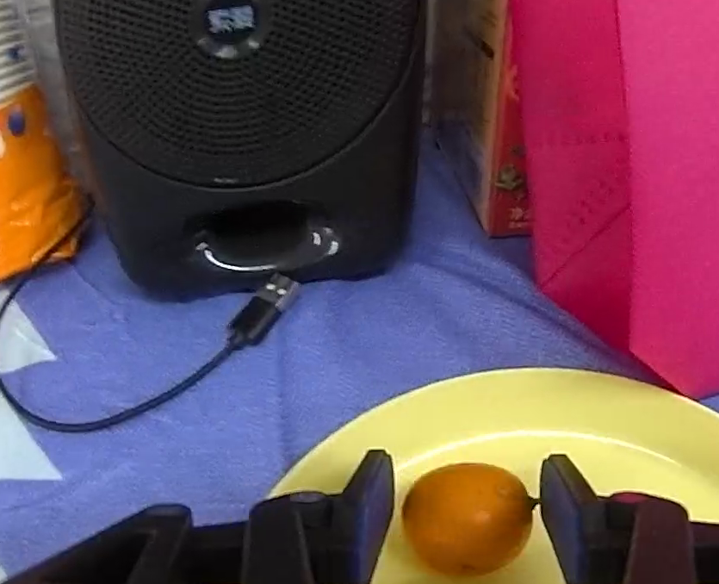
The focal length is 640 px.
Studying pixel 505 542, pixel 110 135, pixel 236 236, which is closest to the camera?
pixel 505 542

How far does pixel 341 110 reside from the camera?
8.28 inches

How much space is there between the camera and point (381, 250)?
9.95 inches

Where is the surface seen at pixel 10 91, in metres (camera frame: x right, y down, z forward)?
(-0.152, -0.084, 0.237)

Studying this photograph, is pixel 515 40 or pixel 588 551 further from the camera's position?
pixel 515 40

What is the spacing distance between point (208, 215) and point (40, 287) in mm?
94

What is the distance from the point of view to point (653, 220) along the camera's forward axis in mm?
157

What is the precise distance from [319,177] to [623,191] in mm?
107

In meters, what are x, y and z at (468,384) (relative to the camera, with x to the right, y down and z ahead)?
(0.033, 0.028, 0.193)

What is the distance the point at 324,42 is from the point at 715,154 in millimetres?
124

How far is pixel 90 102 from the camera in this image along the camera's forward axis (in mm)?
198

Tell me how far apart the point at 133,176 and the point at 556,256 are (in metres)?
0.149

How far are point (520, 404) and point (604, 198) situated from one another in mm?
69

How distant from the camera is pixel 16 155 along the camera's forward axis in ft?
0.793

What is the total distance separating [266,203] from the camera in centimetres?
22.9

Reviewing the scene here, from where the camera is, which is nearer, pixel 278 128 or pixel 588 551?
pixel 588 551

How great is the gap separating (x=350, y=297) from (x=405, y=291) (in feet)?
0.071

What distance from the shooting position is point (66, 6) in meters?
0.178

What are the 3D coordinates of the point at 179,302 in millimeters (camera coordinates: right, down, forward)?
(-73, 4, 253)

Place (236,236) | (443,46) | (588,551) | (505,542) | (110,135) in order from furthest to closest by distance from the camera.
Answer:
(443,46) > (236,236) > (110,135) > (505,542) > (588,551)

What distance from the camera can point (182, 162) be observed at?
0.213m

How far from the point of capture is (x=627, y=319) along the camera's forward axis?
168 mm
